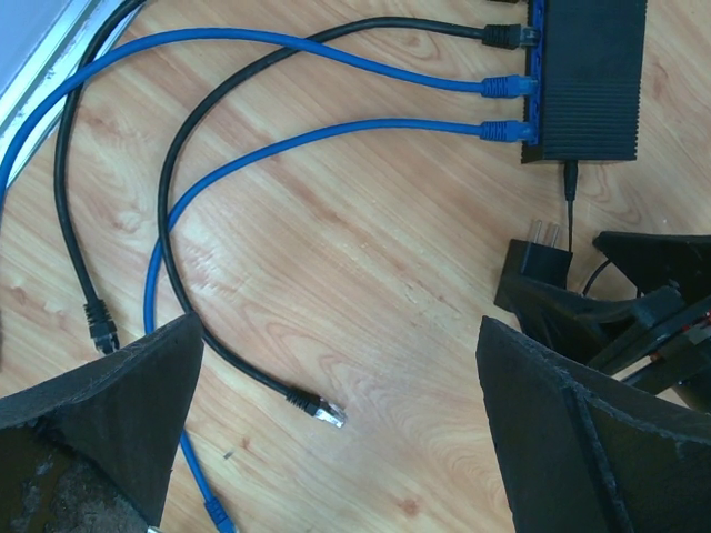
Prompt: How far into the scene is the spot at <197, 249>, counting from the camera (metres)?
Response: roughly 0.308 metres

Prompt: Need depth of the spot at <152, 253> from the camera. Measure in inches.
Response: roughly 11.8 inches

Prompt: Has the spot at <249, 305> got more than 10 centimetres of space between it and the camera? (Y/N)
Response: Y

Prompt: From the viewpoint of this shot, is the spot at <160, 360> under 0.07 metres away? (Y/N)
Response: N

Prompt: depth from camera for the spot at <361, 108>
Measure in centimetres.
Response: roughly 31.1 centimetres

